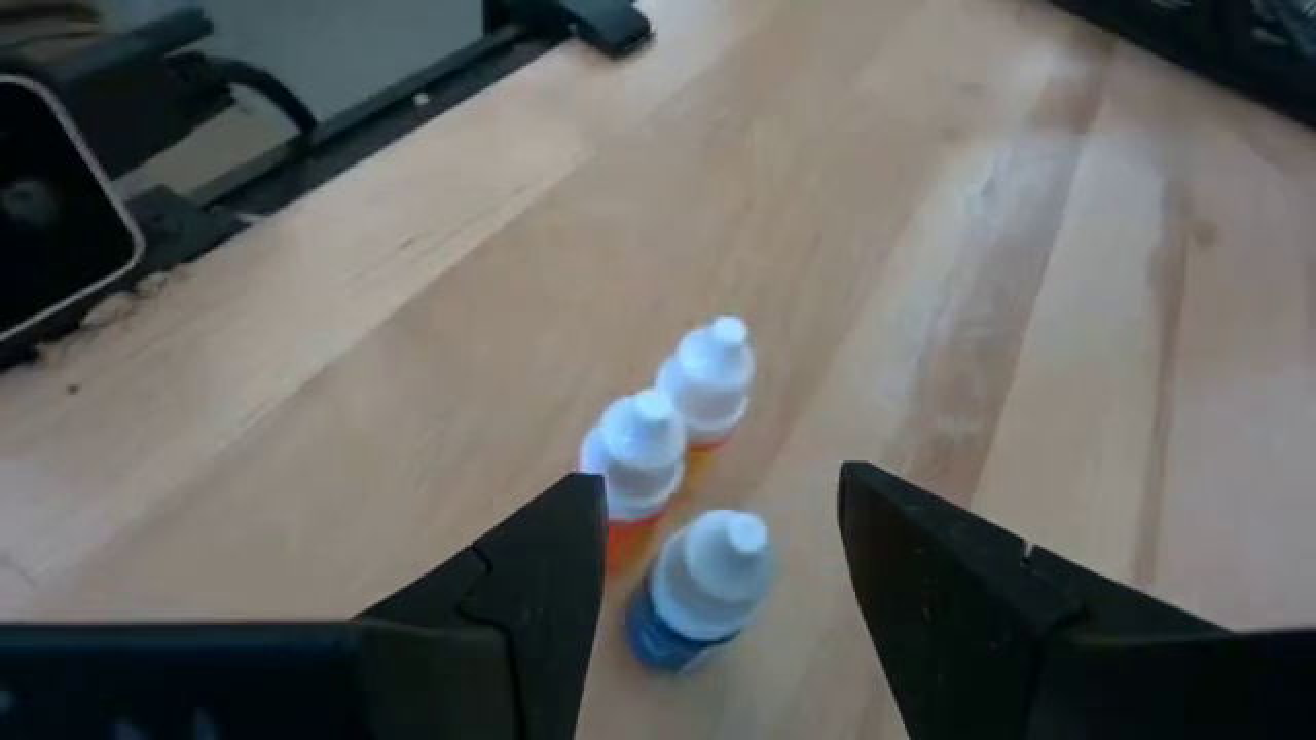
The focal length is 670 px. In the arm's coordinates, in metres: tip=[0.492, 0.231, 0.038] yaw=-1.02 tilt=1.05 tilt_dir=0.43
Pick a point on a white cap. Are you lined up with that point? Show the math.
White cap: pixel (710, 578)
Going straight down, the gripper lands at: (676, 570)
Error right in the picture ≈ -0.005 m (measured parallel to the ground, though from here the point appears right of the landing spot)
Error up in the picture ≈ -0.017 m
Picture right, in the arm's axes = (cos(yaw), sin(yaw)) = (cos(-1.02), sin(-1.02)) = (0.523, -0.852)
Picture up, in the arm's axes = (-sin(yaw), cos(yaw)) = (0.852, 0.523)
Move = error right * picture right + error up * picture up = -0.005 * (0.523, -0.852) + (-0.017) * (0.852, 0.523) = (-0.017, -0.005) m
Goal = tip + move = (0.492, 0.231) + (-0.017, -0.005) = (0.475, 0.226) m
Length of the move = sqrt((-0.017)^2 + (-0.005)^2) = 0.018 m
Lined up (within 0.02 m)? 0.018 < 0.02, so yes
